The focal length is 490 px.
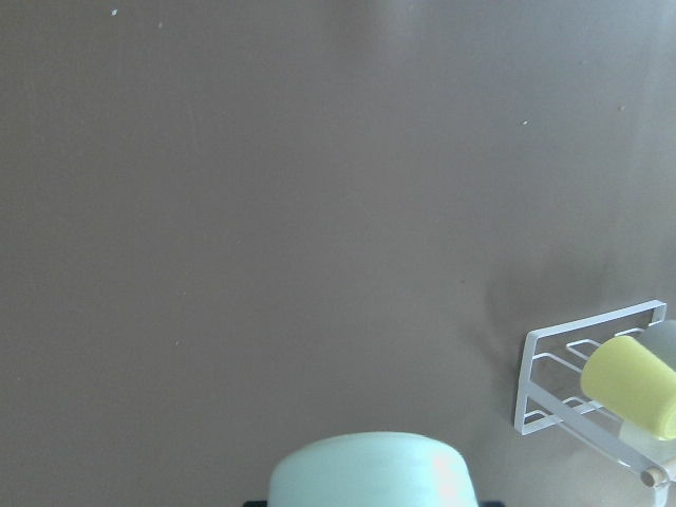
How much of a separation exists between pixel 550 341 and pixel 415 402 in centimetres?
19.0

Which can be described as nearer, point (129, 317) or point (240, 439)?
point (129, 317)

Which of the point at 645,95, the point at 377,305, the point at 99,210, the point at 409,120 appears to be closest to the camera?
the point at 99,210

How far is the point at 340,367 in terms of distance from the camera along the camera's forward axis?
47.5cm

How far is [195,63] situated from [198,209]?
0.11 meters

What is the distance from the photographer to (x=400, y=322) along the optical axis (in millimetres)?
491

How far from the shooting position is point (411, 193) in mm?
456

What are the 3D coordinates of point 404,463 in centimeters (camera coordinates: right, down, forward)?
(1.6, 5.0, 11.8)

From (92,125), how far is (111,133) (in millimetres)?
13

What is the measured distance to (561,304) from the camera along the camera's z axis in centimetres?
58.1

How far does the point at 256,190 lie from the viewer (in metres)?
0.40

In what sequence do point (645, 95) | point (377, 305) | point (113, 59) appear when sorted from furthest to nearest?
point (645, 95), point (377, 305), point (113, 59)

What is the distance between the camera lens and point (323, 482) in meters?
0.12

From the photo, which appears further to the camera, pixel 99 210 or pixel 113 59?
pixel 99 210

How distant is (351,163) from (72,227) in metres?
0.22

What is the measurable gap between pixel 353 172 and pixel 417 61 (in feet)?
0.36

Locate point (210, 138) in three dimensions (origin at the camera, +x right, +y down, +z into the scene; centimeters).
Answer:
(-9.6, -8.9, 37.1)

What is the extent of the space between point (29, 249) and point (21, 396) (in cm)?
11.3

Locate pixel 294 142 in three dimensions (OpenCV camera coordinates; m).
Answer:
(-0.036, -0.093, 0.397)

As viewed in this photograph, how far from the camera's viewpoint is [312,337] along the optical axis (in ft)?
1.49

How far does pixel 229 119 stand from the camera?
37.3cm

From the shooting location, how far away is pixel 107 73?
1.088 ft

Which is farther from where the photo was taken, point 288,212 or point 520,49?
point 520,49
